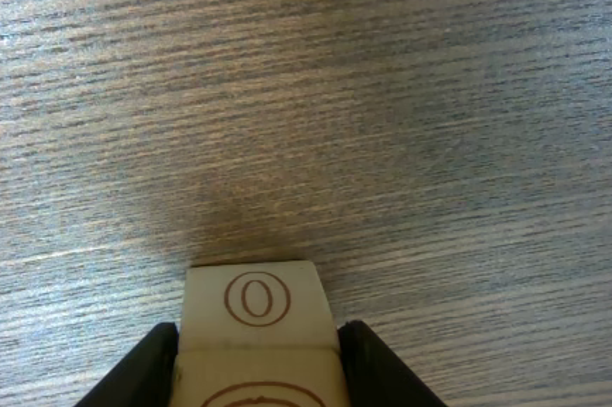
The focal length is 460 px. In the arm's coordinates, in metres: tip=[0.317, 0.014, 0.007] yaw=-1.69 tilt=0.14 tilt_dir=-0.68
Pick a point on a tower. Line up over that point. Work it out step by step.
Tower: pixel (253, 300)
Going straight down, the gripper lands at: (254, 291)
Gap right in the picture ≈ -0.001 m
Gap up in the picture ≈ 0.010 m
Picture right, in the arm's axes = (cos(yaw), sin(yaw)) = (cos(-1.69), sin(-1.69)) = (-0.119, -0.993)
Picture up, in the arm's axes = (-sin(yaw), cos(yaw)) = (0.993, -0.119)
Move = gap right · picture right + gap up · picture up = -0.001 · (-0.119, -0.993) + 0.010 · (0.993, -0.119) = (0.010, 0.000) m
Target = tip + move = (0.317, 0.014) + (0.010, 0.000) = (0.327, 0.014) m
Distance to move = √(0.010² + 0.000²) = 0.010 m
Lined up before the move (within 0.02 m)? 0.010 < 0.02, so yes
